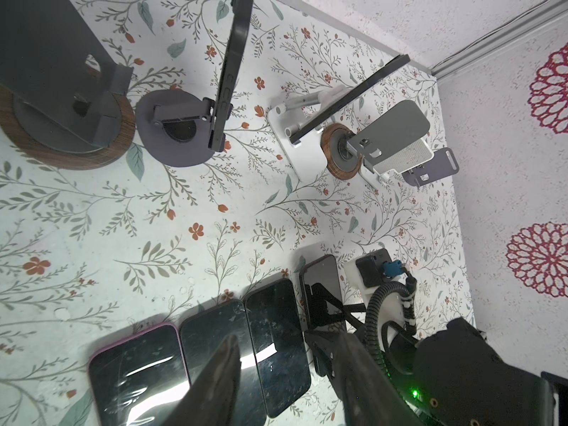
quick one: wrist camera frame, up or down for the fingers to point at the phone seen at 136,370
Use a full sentence.

In image space, the end effector points at the phone seen at 136,370 after moving down.

